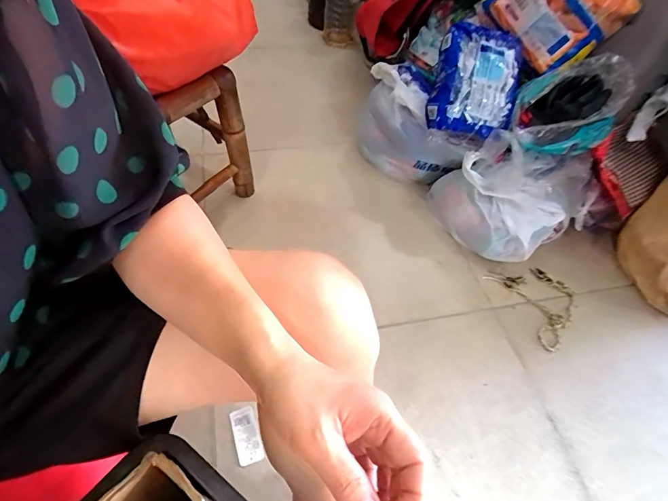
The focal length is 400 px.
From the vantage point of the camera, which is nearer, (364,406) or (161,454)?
(364,406)

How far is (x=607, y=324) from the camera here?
0.86 meters

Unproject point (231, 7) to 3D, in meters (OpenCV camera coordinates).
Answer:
(-0.160, -0.380, 0.621)

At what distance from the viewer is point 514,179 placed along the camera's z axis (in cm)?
86.8

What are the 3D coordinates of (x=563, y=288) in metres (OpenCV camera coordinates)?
(0.518, 0.085, 0.894)

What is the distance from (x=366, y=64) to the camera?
148.0cm

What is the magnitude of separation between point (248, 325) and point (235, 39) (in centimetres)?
58.1

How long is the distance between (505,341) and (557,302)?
177mm

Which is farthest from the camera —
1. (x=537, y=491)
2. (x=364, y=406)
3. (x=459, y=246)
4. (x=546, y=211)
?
(x=459, y=246)

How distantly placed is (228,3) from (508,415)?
0.84 m

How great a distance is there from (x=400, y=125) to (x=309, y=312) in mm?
771

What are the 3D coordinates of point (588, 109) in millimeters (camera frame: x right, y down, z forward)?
(521, -288, 813)

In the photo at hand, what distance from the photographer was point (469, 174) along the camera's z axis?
904 mm

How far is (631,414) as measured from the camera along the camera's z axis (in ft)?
2.43

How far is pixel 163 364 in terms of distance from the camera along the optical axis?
0.35 m

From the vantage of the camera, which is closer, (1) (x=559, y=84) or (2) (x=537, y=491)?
(2) (x=537, y=491)

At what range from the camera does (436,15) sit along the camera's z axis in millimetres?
1012

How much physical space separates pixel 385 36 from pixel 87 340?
1.24 meters

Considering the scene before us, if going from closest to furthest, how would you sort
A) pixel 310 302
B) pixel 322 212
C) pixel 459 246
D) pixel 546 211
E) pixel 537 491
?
pixel 310 302 → pixel 537 491 → pixel 546 211 → pixel 459 246 → pixel 322 212

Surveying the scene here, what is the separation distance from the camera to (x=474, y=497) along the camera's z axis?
25.23 inches

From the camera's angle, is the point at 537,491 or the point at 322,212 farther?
the point at 322,212

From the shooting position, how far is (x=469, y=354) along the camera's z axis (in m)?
0.80

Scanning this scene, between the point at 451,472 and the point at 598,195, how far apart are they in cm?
72.4
